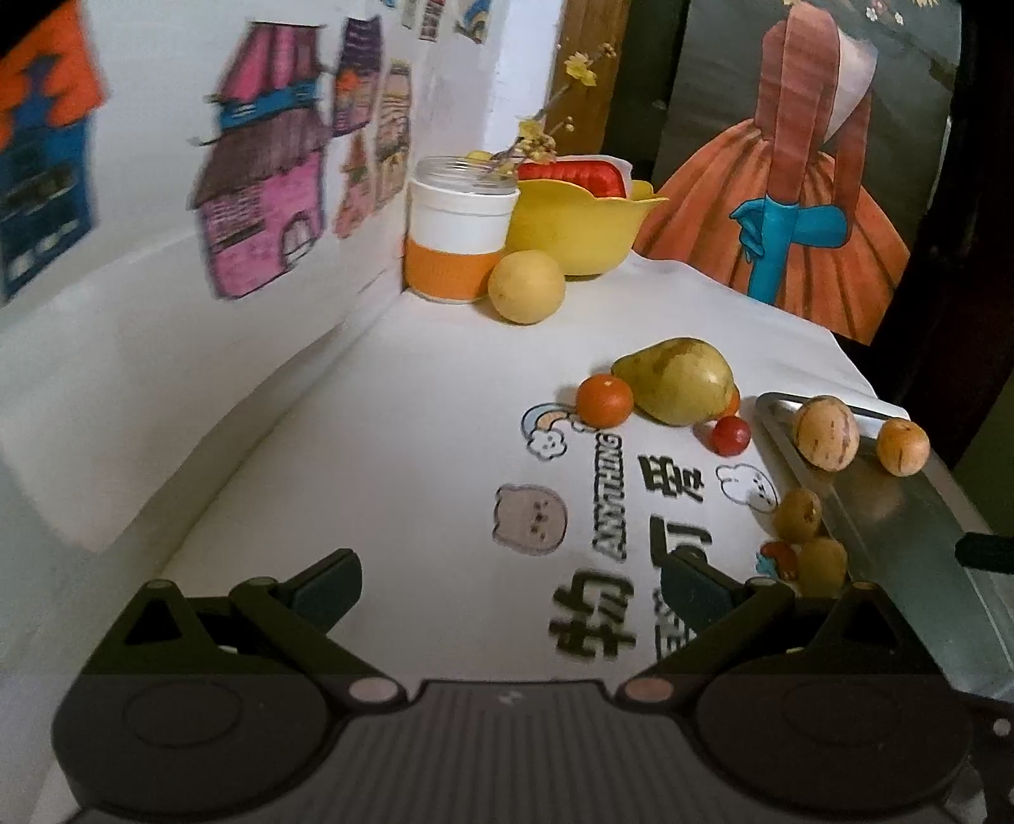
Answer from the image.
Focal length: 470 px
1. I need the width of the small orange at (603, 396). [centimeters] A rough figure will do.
Approximately 3 centimeters.
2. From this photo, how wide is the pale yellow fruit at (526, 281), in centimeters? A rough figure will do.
It measures about 6 centimeters.
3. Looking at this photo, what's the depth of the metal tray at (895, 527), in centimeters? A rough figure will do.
It's about 23 centimeters away.
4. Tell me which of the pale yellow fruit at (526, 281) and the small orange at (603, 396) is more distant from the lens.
The pale yellow fruit, it's more distant.
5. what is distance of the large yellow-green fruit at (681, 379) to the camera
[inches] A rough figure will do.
Its depth is about 10 inches.
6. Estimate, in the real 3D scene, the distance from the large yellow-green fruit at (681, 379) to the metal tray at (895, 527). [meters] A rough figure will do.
0.18 meters or so.
